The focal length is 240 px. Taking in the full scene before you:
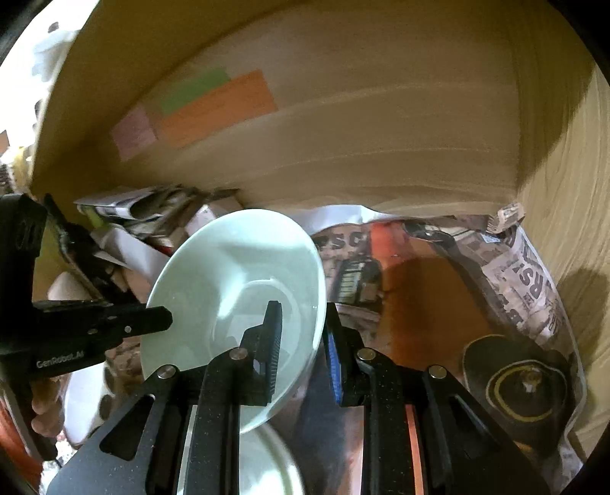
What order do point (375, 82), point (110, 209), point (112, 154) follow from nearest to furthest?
point (375, 82), point (110, 209), point (112, 154)

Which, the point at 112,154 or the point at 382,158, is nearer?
the point at 382,158

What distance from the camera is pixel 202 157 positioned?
343 mm

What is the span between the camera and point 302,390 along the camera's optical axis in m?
0.190

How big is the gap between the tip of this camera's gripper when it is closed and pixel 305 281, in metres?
0.023

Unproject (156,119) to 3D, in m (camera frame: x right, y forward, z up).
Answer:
(-0.247, 0.307, 0.231)

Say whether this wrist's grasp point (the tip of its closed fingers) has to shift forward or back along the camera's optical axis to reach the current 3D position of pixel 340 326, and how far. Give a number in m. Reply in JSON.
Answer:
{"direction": "back", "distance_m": 0.033}

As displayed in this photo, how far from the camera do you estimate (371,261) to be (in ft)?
0.954

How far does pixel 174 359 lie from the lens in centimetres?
14.3

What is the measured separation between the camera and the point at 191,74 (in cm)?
24.1

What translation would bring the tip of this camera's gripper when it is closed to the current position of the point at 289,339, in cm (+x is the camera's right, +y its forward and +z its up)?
(-0.7, 1.3, -1.9)

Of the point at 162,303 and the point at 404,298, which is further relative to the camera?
the point at 404,298

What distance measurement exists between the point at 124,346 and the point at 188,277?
26.8 cm

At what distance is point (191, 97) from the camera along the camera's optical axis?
269 mm

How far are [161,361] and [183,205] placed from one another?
284mm

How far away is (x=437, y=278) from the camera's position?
0.234 metres

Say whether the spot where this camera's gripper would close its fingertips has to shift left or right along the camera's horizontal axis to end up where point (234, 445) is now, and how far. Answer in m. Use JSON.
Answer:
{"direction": "left", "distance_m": 0.018}

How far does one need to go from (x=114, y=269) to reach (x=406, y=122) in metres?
0.506

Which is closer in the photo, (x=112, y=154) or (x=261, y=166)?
(x=261, y=166)

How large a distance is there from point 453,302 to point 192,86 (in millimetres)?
437

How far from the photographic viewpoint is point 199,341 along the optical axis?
164 millimetres

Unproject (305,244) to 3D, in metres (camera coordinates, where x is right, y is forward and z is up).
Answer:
(0.004, 0.127, 0.004)

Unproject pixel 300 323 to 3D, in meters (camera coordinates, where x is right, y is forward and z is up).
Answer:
(0.001, 0.143, -0.044)

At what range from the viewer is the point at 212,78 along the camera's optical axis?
244mm

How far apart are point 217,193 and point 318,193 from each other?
15.4 centimetres

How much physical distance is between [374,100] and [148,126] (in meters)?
0.378

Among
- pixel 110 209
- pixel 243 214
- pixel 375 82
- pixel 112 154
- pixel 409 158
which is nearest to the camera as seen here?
pixel 243 214
